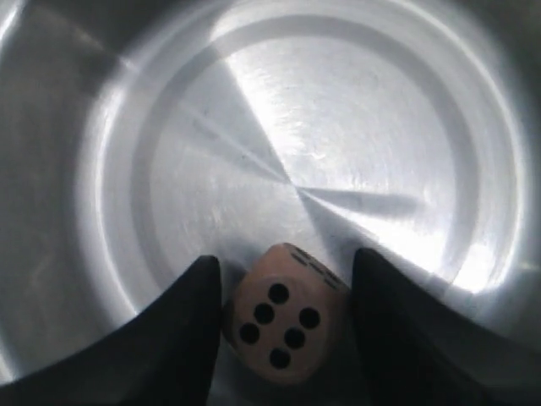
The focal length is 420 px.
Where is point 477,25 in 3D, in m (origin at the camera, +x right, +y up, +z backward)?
(0.063, 0.049, -0.128)

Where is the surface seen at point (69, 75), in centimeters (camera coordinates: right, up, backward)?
(-6.4, 3.6, -13.5)

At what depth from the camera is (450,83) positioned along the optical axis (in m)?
0.13

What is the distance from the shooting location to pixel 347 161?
0.14 m

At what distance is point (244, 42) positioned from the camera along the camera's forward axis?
0.476ft

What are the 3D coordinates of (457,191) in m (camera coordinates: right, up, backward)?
(0.059, -0.002, -0.132)

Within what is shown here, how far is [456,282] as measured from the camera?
131mm

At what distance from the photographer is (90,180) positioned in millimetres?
146

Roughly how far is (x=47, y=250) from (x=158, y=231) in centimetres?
3.4

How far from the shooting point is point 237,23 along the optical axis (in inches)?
5.72

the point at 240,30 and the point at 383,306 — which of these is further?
the point at 240,30

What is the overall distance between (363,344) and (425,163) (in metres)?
0.08

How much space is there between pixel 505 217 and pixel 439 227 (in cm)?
1.9

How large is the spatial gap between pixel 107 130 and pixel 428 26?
113mm

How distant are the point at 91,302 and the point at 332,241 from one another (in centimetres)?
8.2

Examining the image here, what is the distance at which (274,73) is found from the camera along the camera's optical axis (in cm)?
14.3

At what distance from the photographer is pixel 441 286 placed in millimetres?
132

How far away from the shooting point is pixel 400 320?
0.08m

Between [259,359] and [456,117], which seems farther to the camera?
[456,117]

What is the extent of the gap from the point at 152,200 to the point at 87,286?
0.04m

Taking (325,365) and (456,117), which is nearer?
(325,365)
